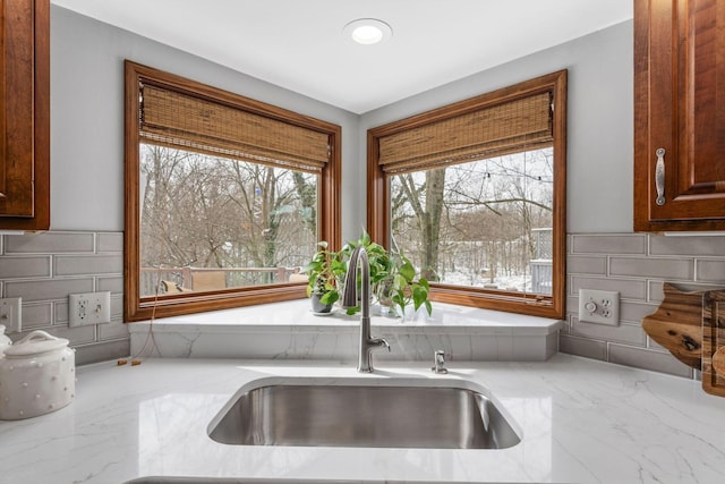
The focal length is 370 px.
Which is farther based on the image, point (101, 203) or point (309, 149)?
point (309, 149)

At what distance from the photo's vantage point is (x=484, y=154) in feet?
5.68

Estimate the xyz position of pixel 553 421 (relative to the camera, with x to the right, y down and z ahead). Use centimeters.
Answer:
(46, 44, 90)

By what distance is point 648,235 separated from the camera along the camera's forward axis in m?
1.25

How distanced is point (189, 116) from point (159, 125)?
0.14 m

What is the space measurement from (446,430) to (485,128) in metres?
1.26

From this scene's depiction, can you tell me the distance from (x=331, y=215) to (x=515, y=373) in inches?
50.2

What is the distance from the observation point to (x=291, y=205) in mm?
2055

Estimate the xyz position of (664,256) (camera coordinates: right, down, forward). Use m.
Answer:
(0.99, 0.05, 1.21)

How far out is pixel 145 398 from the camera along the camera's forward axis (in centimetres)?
102

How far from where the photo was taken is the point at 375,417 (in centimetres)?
120

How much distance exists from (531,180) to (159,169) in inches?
63.4

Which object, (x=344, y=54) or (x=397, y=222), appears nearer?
(x=344, y=54)

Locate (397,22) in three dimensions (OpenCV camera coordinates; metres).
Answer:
(0.12, -0.78, 1.32)

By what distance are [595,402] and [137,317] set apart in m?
1.54

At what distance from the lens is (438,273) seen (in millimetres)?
1957

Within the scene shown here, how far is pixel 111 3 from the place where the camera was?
4.07 feet

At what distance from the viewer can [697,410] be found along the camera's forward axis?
0.97m

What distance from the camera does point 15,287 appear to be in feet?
3.82

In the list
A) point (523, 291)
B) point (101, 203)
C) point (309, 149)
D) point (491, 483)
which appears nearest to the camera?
point (491, 483)

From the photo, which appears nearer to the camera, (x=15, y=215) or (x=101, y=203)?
(x=15, y=215)

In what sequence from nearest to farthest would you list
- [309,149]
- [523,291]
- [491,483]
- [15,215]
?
1. [491,483]
2. [15,215]
3. [523,291]
4. [309,149]

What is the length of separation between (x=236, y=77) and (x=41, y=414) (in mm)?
1432
